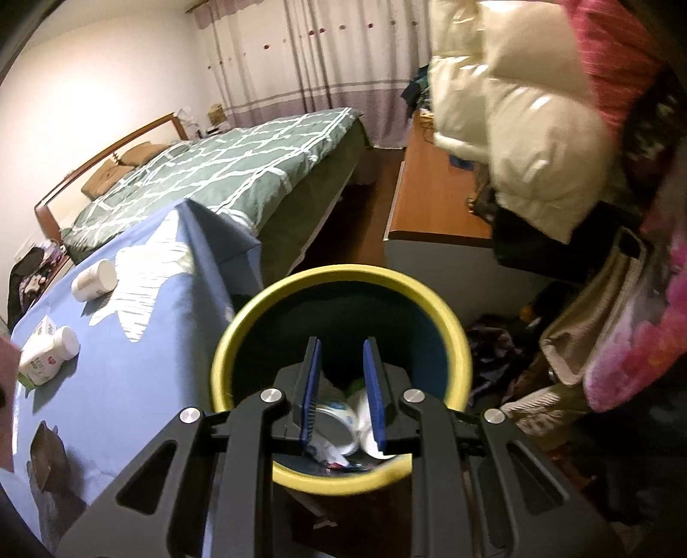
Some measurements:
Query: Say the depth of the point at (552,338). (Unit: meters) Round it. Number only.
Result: 0.22
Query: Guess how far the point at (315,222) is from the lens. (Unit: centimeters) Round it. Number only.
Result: 122
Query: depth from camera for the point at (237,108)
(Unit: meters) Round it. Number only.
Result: 2.59
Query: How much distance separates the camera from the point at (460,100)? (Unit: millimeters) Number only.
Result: 208
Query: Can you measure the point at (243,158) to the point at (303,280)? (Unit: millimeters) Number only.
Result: 1171
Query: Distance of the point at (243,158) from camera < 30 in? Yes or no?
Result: no
